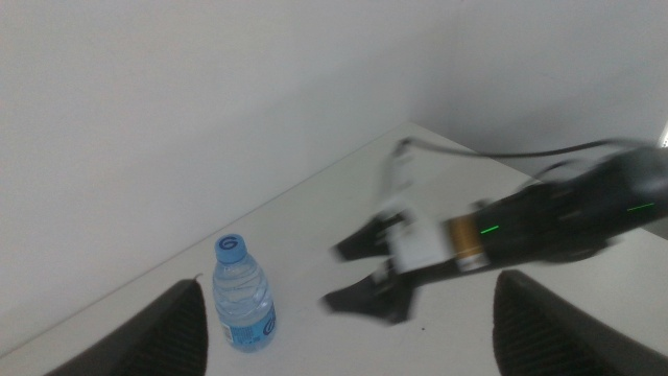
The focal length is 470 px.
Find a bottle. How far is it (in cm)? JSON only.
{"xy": [243, 307], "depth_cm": 50.4}
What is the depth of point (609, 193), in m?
0.331
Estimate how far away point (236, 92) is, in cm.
63.0
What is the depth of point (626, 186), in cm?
32.3
